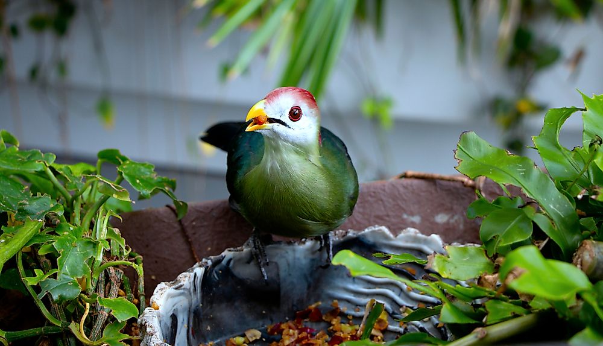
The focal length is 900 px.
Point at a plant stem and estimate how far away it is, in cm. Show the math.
Pixel: (35, 295)
Edge pixels: (17, 252), (60, 327)
Span in pixels = sqrt((60 - 17)^2 + (327 - 252)^2) = 86 px
Physical span ≈ 7.0 cm
Depth = focal length * physical span / span in pixels = 900 * 7.0 / 86 = 73.3 cm
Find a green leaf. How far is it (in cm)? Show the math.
Pixel: (524, 179)
Edge pixels: (461, 137), (579, 232)
Span in pixels = sqrt((579 - 461)^2 + (232 - 137)^2) = 151 px
Physical span ≈ 11.9 cm
Depth = focal length * physical span / span in pixels = 900 * 11.9 / 151 = 70.9 cm
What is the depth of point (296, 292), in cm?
88.9
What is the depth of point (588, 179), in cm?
71.1
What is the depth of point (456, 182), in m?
0.99
